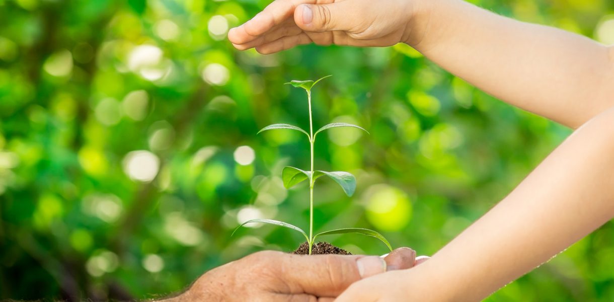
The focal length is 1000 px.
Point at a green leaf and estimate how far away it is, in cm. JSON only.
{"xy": [274, 223], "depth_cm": 68.1}
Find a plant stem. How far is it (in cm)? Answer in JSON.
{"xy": [312, 177], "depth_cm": 67.3}
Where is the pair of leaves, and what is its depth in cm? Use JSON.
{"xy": [320, 234], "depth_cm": 66.3}
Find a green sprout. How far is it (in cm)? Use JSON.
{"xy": [314, 175], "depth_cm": 68.8}
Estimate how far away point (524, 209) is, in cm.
58.2
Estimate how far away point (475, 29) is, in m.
0.76
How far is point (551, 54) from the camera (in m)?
0.76
